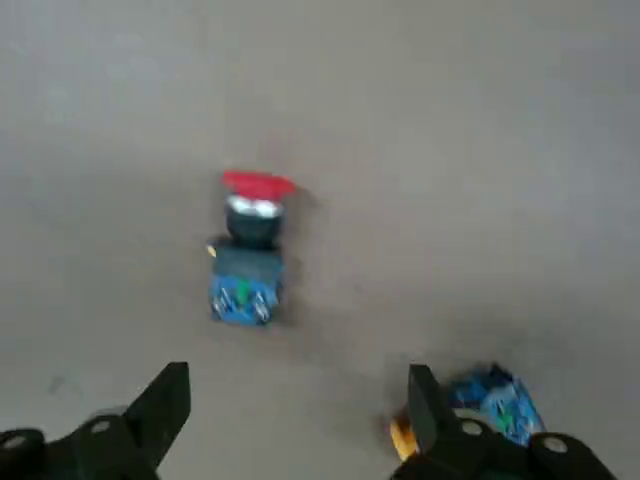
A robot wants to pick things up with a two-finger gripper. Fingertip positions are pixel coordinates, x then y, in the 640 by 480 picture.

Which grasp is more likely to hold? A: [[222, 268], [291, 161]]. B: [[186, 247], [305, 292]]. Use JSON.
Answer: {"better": "B", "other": "finger_hits_object"}

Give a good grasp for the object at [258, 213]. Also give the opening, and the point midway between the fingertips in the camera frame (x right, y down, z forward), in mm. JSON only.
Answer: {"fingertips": [[185, 252], [306, 275]], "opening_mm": 68, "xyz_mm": [-42, 10, 214]}

